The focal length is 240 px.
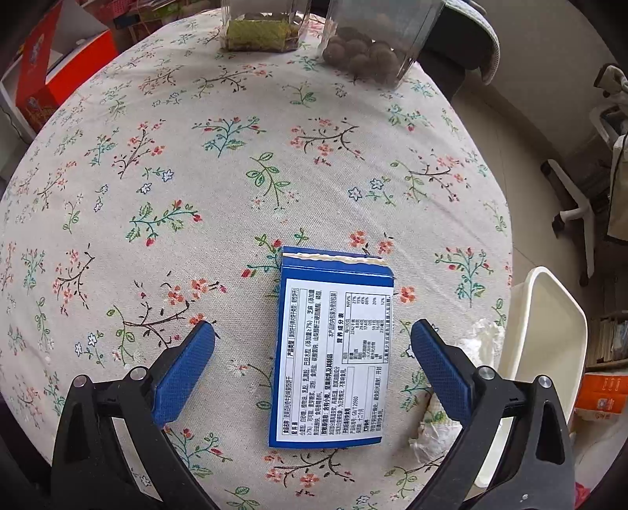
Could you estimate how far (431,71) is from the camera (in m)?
0.349

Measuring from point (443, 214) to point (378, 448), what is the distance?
0.162m

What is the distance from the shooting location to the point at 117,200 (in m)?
0.126

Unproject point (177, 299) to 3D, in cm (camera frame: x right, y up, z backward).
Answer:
(-7.4, -2.3, -11.6)

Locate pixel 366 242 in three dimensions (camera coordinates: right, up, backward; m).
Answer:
(0.031, 0.008, -0.141)

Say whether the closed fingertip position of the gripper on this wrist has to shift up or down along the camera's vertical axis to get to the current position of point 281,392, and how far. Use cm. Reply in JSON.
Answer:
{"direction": "down", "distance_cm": 2.4}

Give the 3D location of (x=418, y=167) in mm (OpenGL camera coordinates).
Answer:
(80, 69, -165)

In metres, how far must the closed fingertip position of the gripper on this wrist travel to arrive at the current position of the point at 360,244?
0.052

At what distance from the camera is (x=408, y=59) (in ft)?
0.544

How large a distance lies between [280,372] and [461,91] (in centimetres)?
114.5

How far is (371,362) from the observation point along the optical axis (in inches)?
4.11

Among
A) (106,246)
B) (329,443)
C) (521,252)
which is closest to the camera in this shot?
(329,443)

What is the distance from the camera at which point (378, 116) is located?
17.5cm

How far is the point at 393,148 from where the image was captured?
167 mm

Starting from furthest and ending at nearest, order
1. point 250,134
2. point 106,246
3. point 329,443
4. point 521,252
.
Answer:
point 521,252 > point 250,134 > point 106,246 > point 329,443

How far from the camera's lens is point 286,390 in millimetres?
95

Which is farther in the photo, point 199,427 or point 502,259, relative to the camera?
point 502,259

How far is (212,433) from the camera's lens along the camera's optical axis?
97 mm

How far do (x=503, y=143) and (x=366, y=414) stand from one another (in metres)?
1.020

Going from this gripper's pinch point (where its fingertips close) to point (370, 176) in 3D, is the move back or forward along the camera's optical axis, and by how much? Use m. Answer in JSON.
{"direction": "forward", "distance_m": 0.026}

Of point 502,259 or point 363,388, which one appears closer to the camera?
point 363,388

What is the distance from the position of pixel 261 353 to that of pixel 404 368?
8.1 cm

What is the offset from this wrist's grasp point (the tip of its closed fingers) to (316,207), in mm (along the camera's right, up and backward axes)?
(0, 66, -14)

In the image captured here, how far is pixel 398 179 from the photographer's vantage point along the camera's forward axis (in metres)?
0.158

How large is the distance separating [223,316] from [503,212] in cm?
24.1

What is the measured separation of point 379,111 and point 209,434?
0.263 m

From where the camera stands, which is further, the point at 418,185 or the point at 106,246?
the point at 418,185
